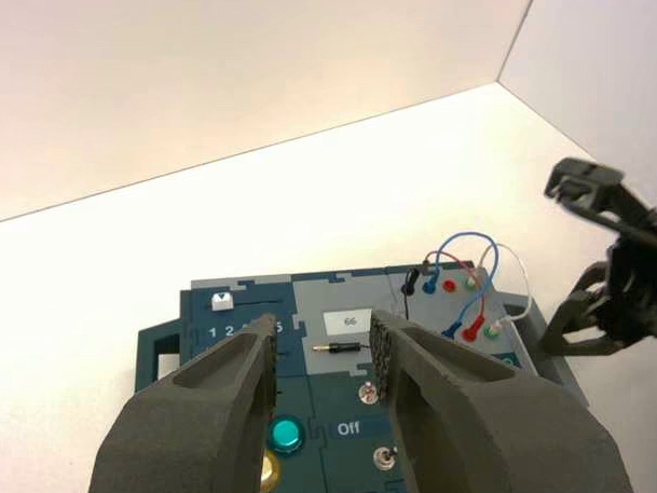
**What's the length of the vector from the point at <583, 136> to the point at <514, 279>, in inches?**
They're about 13.0 in apart.

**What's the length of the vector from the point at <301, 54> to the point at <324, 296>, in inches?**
They're about 13.5 in apart.

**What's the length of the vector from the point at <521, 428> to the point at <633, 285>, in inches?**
They're about 13.8 in apart.

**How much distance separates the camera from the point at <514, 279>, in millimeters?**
Somewhere near 600 mm.

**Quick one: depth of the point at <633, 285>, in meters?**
It's about 0.365 m away.

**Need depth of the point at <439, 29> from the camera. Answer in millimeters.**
713 mm from the camera.

